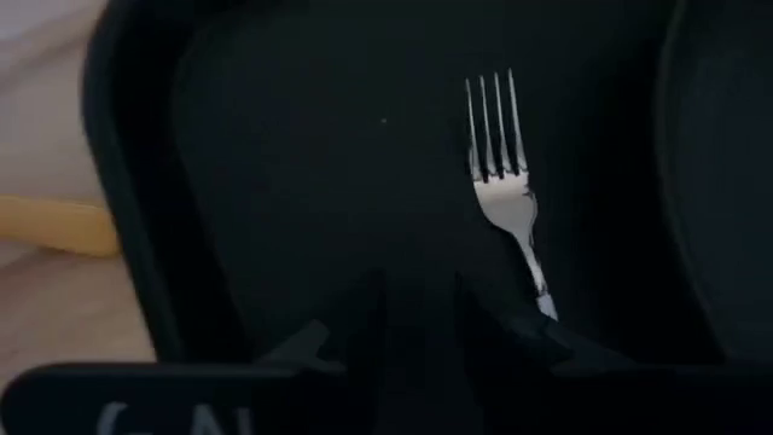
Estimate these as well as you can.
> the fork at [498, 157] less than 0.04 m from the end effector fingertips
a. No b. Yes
a
